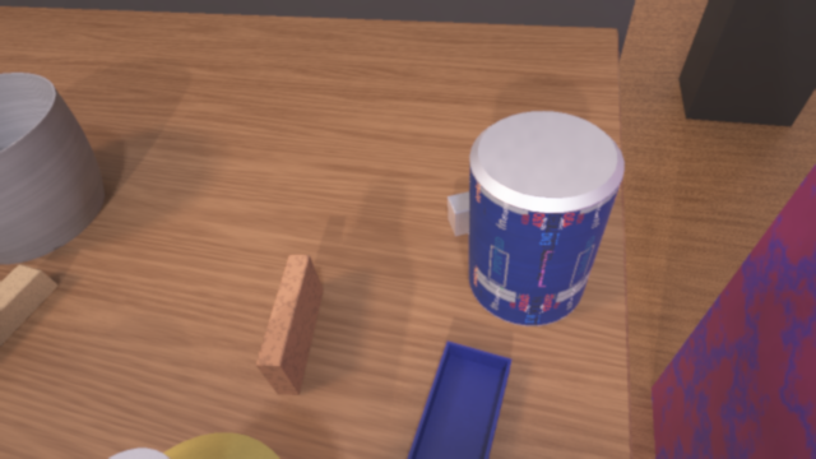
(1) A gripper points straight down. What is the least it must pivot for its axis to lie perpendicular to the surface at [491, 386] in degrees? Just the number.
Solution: 0
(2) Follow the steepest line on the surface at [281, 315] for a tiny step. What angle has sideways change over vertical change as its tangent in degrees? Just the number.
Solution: 90
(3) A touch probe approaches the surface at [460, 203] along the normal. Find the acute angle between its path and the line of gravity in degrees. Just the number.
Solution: 1
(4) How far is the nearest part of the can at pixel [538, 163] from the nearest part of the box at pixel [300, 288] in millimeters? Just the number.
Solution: 98
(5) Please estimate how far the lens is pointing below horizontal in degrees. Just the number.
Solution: 49
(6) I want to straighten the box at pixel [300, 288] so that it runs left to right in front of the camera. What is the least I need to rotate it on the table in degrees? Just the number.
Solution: 86
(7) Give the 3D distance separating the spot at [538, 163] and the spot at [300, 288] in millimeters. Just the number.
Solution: 151
